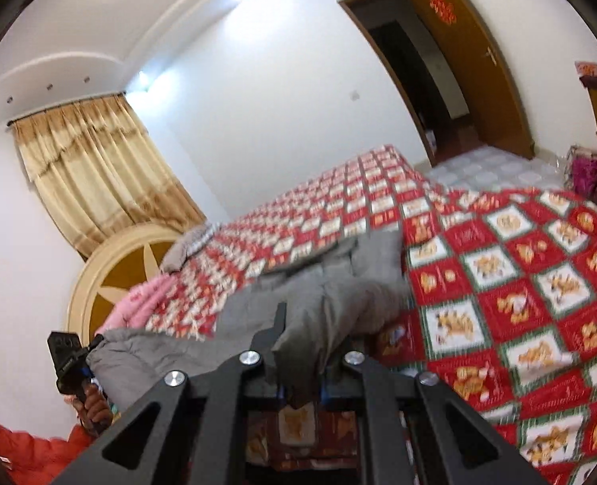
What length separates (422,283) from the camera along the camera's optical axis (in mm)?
366

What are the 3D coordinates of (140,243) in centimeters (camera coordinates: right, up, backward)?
(-134.6, 0.5, -178.3)

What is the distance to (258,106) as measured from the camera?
2.198 metres

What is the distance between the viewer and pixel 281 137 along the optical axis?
2.324m

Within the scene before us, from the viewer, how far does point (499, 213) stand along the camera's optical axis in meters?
0.370

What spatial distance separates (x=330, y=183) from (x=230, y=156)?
62.86 inches

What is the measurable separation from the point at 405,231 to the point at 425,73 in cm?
371.1

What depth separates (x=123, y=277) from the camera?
1582 mm

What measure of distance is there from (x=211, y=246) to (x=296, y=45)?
6.761 feet

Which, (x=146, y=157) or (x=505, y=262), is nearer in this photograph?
(x=505, y=262)

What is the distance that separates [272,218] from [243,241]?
20.9 cm

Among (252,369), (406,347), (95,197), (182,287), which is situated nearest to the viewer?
(252,369)

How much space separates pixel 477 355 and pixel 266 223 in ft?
4.024

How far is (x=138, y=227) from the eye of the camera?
1846 millimetres

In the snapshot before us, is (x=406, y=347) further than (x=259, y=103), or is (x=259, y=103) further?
(x=259, y=103)

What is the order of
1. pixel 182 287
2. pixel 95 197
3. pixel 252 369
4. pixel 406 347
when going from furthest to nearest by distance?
pixel 95 197
pixel 182 287
pixel 406 347
pixel 252 369

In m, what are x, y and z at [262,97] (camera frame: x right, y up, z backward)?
(-0.366, 1.467, -2.152)

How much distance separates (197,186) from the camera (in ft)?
8.296

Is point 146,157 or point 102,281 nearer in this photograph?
point 102,281

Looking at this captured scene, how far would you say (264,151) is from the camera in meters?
2.422

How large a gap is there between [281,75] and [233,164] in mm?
1100

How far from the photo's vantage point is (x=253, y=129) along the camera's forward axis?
91.54 inches

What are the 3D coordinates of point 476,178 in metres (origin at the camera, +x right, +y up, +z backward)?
(1.489, 0.554, -1.614)
